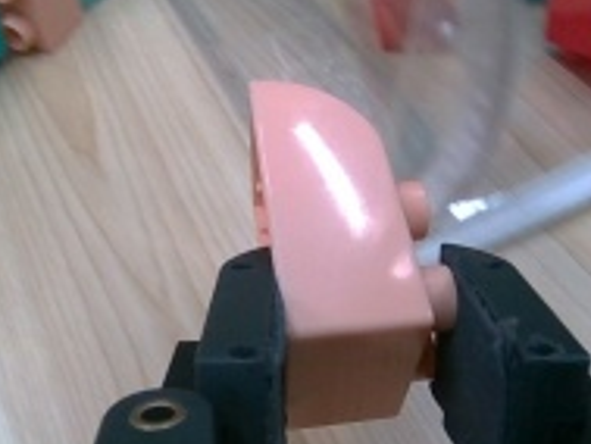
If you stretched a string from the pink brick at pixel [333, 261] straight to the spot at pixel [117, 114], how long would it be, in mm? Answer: 130 mm
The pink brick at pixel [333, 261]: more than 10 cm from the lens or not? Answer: no
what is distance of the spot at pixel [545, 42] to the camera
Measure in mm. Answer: 219 mm
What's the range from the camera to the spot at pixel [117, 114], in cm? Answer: 19.4 cm
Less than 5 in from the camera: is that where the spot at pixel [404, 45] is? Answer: no
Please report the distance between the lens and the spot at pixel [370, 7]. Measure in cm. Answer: 22.7 cm
